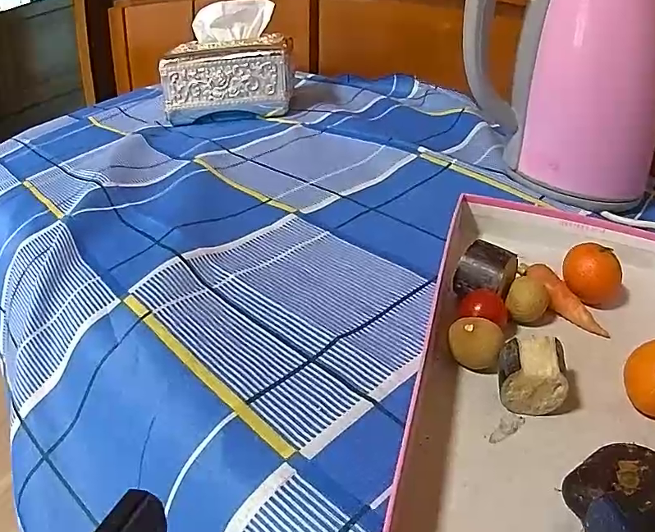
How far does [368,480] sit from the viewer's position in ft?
0.632

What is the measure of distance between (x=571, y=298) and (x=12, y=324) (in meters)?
0.406

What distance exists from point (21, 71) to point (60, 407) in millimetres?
4171

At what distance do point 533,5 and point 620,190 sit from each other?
0.180 meters

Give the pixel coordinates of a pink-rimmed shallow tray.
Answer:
(437,364)

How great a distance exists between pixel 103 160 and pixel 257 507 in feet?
1.483

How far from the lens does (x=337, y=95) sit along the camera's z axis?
69.8 centimetres

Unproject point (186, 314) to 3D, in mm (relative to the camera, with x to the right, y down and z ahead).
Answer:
(-83, 26, 287)

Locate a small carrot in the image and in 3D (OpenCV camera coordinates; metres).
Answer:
[567,299], at (0.141, 0.017, 0.273)

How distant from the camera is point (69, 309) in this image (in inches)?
12.27

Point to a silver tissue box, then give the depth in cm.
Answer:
(226, 81), 61.4 cm

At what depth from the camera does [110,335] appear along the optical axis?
283 millimetres

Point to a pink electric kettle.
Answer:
(584, 76)

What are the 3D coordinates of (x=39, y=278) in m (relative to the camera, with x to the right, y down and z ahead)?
(-0.213, 0.002, 0.330)

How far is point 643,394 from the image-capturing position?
8.09 inches

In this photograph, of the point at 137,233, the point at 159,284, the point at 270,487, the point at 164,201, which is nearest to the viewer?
the point at 270,487

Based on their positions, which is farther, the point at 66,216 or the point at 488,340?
the point at 66,216

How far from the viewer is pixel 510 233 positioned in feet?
1.161

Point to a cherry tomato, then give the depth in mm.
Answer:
(482, 307), 255 mm

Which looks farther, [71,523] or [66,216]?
[66,216]

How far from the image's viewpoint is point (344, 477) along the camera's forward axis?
195mm

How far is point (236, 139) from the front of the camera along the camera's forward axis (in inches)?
22.42
